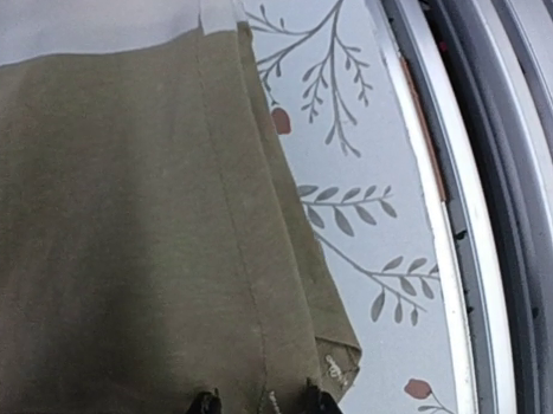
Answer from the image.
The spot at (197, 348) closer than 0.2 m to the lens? yep
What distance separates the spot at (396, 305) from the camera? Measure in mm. Roughly 108 mm from the viewpoint.
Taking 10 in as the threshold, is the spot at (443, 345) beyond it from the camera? nope
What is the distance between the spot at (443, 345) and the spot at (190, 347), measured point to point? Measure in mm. About 71 mm.
